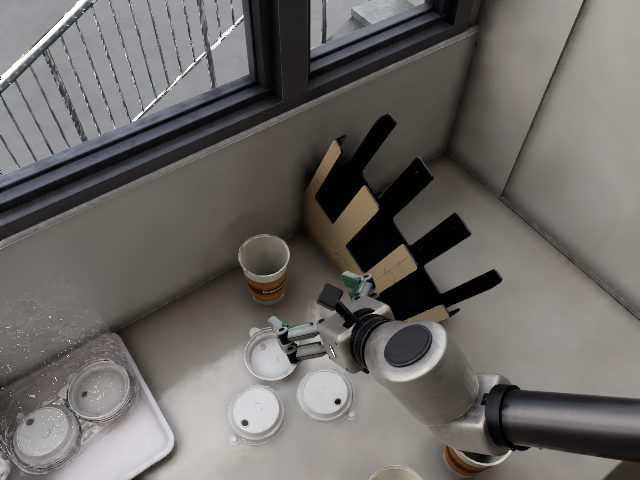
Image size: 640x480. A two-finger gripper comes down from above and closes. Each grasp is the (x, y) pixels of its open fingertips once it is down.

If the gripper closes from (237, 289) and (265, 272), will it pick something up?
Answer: Yes

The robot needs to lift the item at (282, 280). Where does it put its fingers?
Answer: [[242, 282], [290, 275]]

